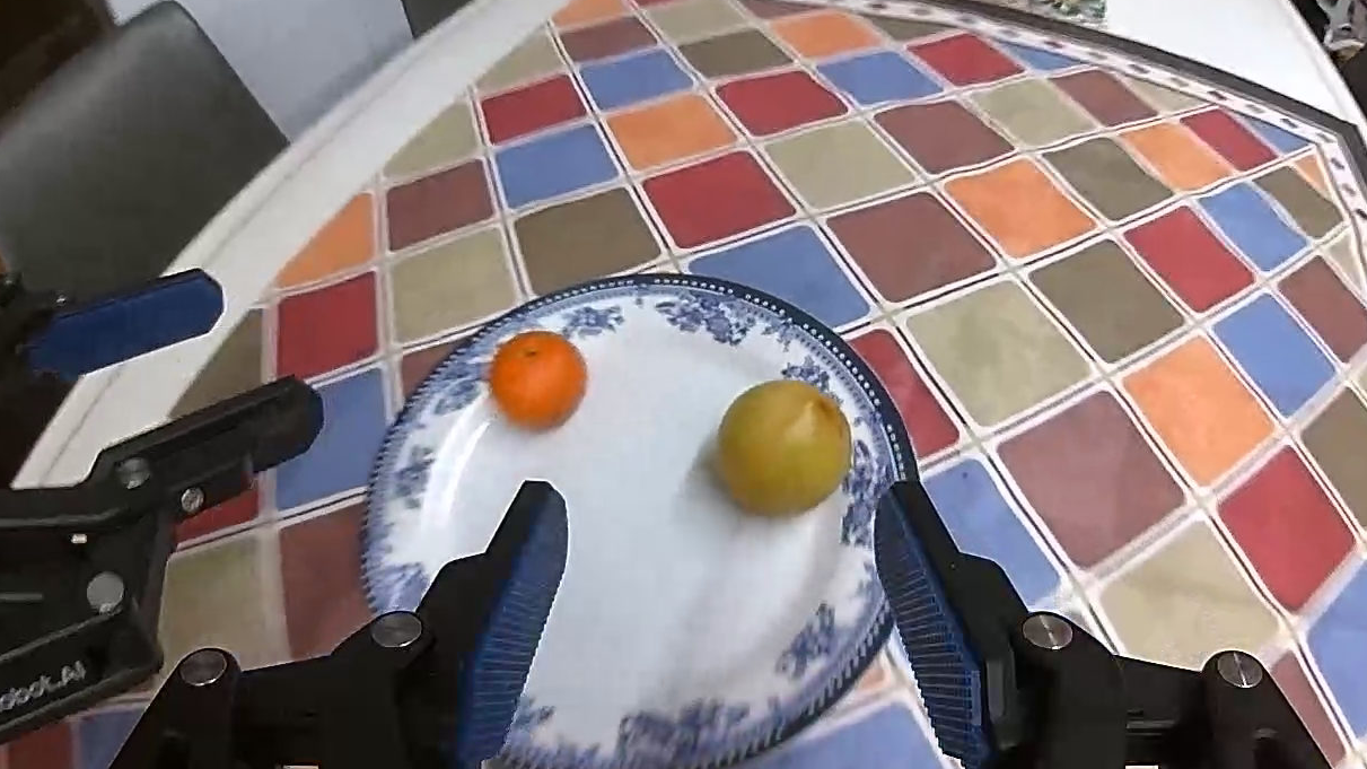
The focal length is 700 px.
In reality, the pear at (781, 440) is 4.6 cm wide.
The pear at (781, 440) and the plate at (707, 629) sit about 7.3 cm from each other.
